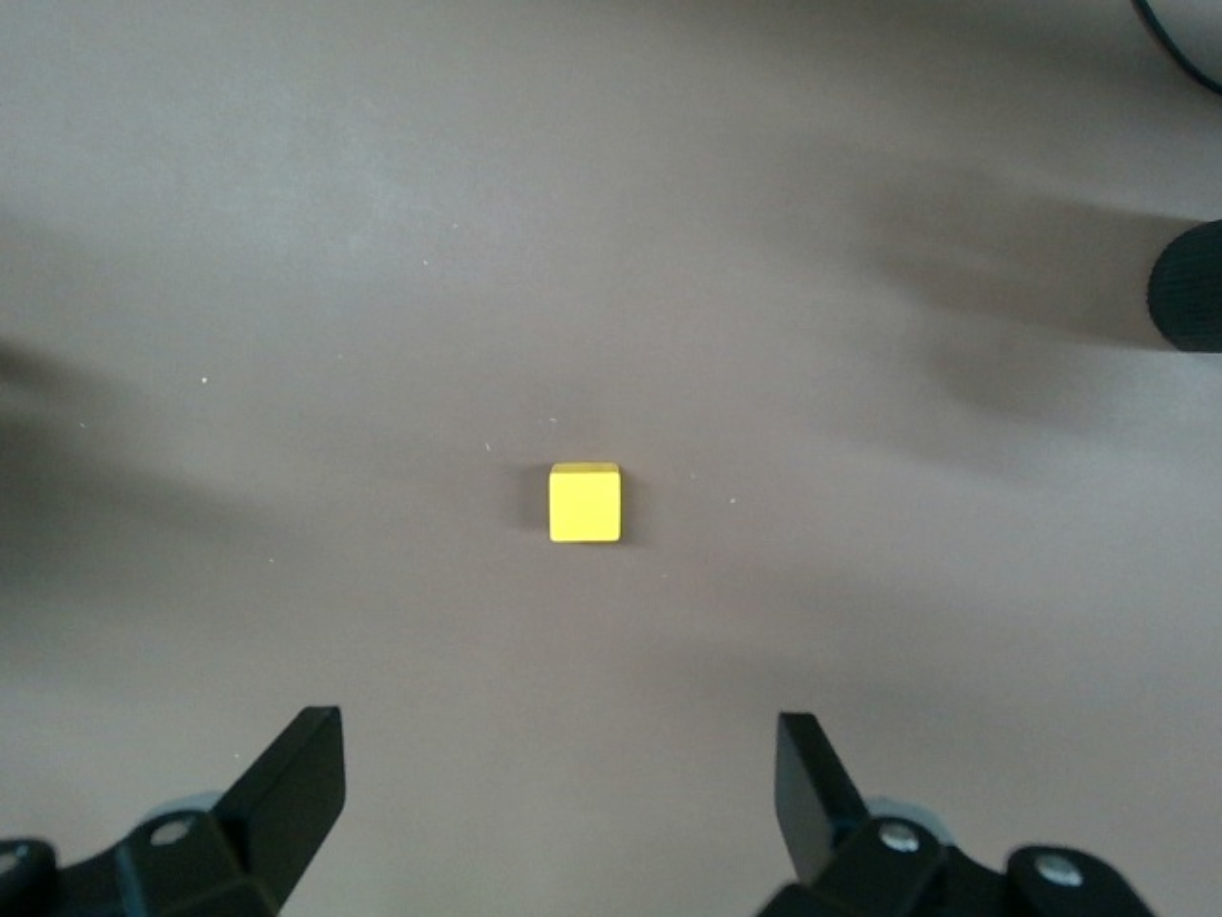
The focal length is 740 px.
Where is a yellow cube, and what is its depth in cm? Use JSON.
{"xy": [585, 503], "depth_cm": 52.1}
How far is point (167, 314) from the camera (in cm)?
54.9
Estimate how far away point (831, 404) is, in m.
0.560
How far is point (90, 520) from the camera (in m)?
0.572
